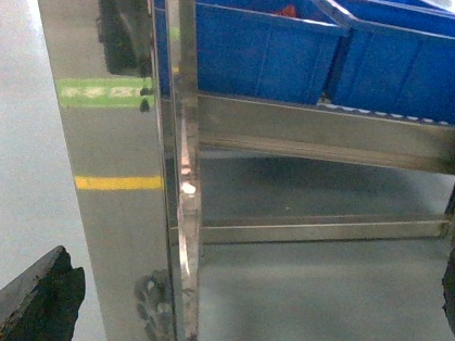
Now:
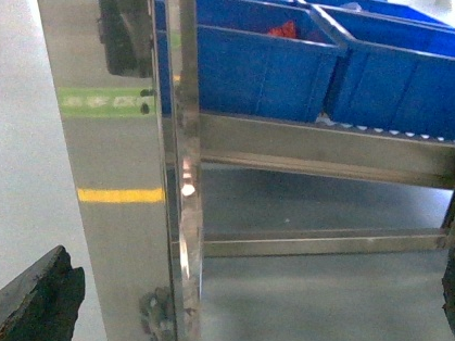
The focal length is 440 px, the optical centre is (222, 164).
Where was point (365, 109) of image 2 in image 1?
[367, 92]
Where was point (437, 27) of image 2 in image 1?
[439, 13]
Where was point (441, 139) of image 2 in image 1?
[444, 123]
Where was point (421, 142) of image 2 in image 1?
[425, 126]
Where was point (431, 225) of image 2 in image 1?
[435, 210]
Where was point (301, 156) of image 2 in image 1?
[302, 140]
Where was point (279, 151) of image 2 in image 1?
[280, 135]
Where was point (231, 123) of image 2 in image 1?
[231, 106]
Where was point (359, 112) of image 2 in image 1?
[362, 95]
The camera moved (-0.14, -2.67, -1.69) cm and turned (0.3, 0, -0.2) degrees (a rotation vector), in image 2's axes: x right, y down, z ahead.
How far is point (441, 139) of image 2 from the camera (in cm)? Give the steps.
Match in image 1: (444, 123)
Lens distortion: small
With the camera's turn undone = (444, 123) rotated by (-0.3, 0, 0.2) degrees = (444, 126)
Disparity in y = 126 − 139 = -13 px
Pixels from centre = 126 − 164 = -38 px
Depth = (focal length × move down − pixels from centre × move ahead) / disparity = (440 × (-2.67) − (-38) × (-1.69)) / (-13) = (-1174.8 − 64.22) / (-13) = -1239.02 / (-13) = 95.3 cm
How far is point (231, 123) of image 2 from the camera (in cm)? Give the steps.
Match in image 1: (231, 106)
Lens distortion: small
With the camera's turn undone = (231, 106) rotated by (-0.3, 0, 0.2) degrees = (231, 108)
Disparity in y = 108 − 123 = -15 px
Pixels from centre = 108 − 164 = -56 px
Depth = (focal length × move down − pixels from centre × move ahead) / disparity = (440 × (-2.67) − (-56) × (-1.69)) / (-15) = (-1174.8 − 94.64) / (-15) = -1269.44 / (-15) = 84.6 cm
